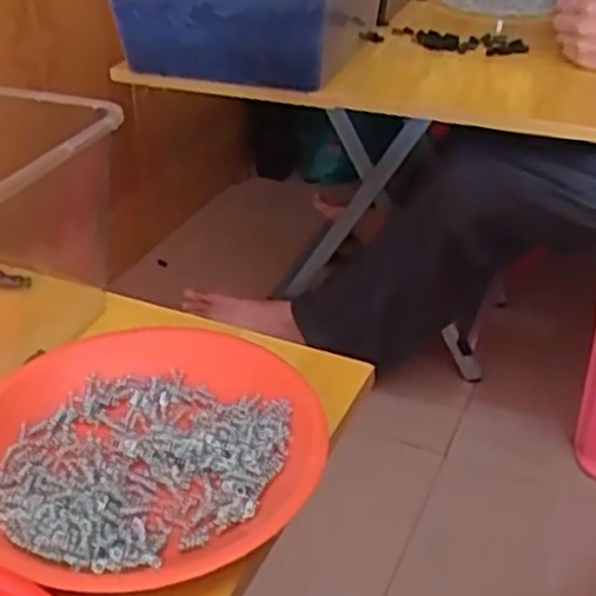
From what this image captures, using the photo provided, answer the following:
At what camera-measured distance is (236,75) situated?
0.98 metres

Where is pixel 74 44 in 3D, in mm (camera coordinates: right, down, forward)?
(-330, -375, 1228)

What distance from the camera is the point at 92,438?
1.559 feet

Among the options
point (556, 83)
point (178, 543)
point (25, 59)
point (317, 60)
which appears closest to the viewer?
point (178, 543)

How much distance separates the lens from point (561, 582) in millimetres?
1061

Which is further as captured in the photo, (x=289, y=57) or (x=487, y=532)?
(x=487, y=532)

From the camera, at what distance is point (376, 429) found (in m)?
1.22

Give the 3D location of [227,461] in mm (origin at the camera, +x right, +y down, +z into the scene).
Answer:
(-38, 87, 452)

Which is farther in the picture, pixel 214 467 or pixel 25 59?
pixel 25 59

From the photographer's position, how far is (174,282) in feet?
5.57

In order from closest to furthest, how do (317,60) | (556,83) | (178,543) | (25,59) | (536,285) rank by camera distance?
1. (178,543)
2. (317,60)
3. (556,83)
4. (25,59)
5. (536,285)

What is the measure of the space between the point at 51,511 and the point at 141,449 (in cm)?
6.3

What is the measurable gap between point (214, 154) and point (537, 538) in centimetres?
109.6

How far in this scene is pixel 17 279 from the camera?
0.62 m

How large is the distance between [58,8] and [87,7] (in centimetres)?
4.3

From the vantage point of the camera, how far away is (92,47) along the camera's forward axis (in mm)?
1244

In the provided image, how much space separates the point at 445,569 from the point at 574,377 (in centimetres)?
51.3

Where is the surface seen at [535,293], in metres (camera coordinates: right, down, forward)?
(0.404, -0.007, 1.447)

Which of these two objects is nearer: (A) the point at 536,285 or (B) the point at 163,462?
(B) the point at 163,462

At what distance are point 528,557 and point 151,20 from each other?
80.5cm

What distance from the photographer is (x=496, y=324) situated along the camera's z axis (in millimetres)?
1471

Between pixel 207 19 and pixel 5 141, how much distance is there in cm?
31.1

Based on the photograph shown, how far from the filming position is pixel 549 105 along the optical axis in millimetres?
1100
